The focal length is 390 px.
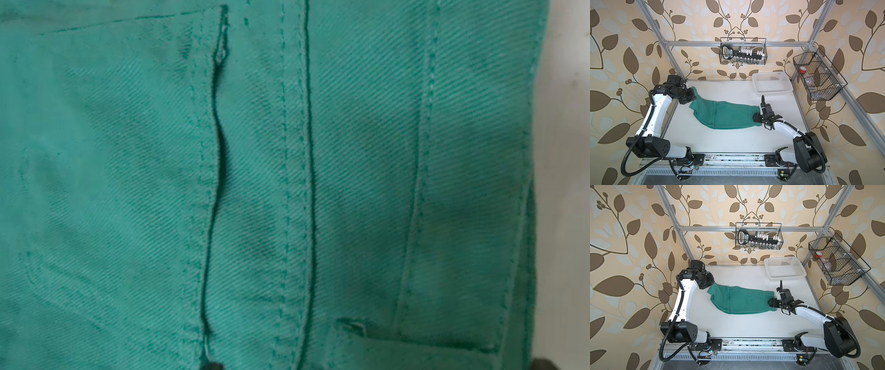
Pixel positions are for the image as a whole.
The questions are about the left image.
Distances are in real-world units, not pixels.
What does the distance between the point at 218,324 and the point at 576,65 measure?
0.147 meters

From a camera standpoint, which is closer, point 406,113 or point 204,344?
point 406,113

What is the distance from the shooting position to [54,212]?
19.2 centimetres

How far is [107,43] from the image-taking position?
0.566 ft

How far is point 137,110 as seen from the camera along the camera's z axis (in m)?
0.166

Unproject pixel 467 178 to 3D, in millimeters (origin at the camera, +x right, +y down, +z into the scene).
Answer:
(54, -2, 112)

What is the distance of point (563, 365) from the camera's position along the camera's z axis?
10.9 centimetres

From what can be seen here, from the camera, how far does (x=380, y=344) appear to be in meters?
0.127

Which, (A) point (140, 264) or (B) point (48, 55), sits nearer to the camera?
(A) point (140, 264)

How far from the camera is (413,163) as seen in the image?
117 mm

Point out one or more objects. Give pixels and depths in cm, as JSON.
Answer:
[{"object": "waistband", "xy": [473, 128], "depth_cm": 10.8}]

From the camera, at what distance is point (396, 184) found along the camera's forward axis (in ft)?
0.395

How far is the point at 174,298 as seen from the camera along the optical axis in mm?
157

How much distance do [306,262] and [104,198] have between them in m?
0.091

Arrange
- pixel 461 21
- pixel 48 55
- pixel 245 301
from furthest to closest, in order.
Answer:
1. pixel 48 55
2. pixel 245 301
3. pixel 461 21

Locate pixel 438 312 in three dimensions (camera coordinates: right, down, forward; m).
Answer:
(0.047, 0.038, 0.120)

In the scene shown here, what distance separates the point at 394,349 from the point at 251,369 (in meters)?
0.052

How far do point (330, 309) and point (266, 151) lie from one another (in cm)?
5.5
